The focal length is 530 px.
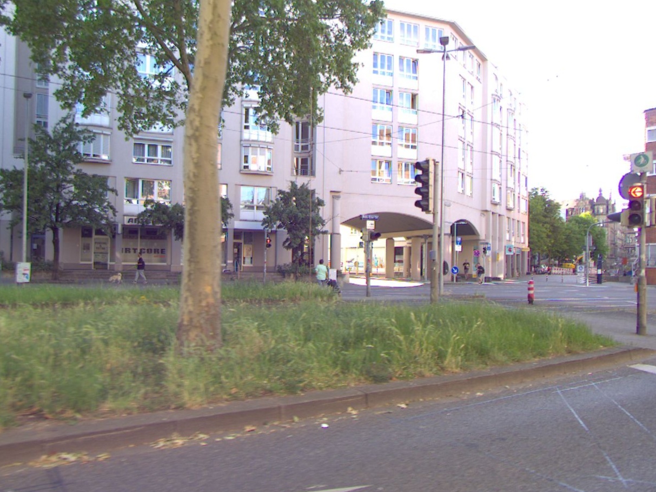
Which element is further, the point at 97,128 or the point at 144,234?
the point at 144,234

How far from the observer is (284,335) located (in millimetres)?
6850

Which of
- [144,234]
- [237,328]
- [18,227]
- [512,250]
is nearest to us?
[237,328]

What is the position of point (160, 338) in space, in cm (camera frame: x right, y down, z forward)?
(-210, 111, 648)

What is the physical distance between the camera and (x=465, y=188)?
5026 cm

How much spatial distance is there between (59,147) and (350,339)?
26.1 metres

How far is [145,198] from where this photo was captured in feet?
95.6

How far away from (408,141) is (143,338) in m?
41.0

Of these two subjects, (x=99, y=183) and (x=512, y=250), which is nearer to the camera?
(x=99, y=183)

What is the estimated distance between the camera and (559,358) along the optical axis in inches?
302

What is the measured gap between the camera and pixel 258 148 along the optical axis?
3723cm

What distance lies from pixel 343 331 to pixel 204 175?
3.33 m

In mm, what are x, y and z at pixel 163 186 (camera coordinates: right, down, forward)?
(-11146, -3881, 35028)

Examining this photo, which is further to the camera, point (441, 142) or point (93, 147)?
point (441, 142)

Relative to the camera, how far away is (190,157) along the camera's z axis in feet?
19.7

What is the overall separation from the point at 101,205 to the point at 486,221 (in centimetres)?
3639

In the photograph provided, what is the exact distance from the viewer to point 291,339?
670 centimetres

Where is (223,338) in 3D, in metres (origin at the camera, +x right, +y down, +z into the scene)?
(-1.34, 1.14, 6.67)

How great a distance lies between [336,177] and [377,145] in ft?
15.7

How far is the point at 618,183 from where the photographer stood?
12700 millimetres

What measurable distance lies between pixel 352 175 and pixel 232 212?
10090 mm

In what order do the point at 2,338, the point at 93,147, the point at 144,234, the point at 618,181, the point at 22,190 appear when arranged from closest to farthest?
the point at 2,338 < the point at 618,181 < the point at 22,190 < the point at 93,147 < the point at 144,234

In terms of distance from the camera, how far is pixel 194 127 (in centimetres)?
604
